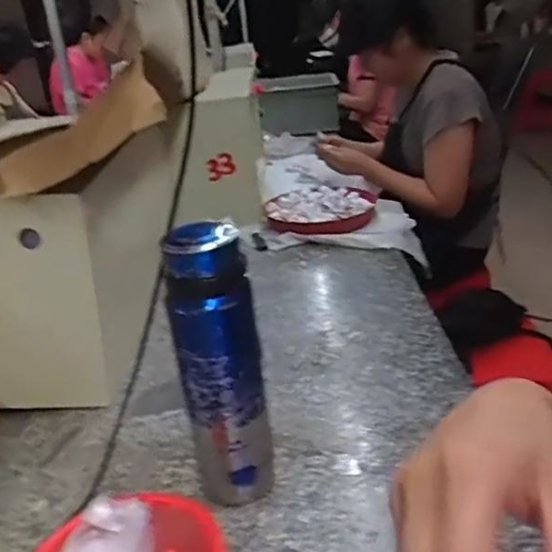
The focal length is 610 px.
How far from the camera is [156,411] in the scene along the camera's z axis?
763 millimetres

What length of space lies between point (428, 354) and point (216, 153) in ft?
2.203

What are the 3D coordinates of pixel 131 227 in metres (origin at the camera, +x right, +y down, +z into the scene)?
(-0.242, -0.082, 1.030)

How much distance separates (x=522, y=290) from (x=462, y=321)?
0.497 m

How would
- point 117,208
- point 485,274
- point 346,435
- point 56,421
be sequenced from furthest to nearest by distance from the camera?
point 485,274, point 117,208, point 56,421, point 346,435

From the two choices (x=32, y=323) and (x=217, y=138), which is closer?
(x=32, y=323)

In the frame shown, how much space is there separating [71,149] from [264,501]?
1.330 ft

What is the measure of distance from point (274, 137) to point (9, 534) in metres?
1.501

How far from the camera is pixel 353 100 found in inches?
98.50

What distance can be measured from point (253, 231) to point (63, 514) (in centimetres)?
79.5

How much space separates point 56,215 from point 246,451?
0.334 m

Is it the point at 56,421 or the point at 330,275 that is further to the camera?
the point at 330,275

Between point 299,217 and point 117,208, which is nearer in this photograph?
point 117,208

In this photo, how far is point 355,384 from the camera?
771 millimetres

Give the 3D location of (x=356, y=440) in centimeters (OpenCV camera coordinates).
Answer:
(8.8, 18.1, 67.4)

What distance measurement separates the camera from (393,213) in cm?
129.1

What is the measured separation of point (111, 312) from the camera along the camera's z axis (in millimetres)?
1093

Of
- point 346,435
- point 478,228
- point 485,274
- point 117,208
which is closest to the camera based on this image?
point 346,435

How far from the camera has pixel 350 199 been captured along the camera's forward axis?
1.295m

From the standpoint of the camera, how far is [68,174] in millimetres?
647

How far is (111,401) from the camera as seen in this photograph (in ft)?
2.587

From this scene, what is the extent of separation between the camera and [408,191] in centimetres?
140.2

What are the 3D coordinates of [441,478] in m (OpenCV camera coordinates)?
(0.061, 0.075, 0.225)
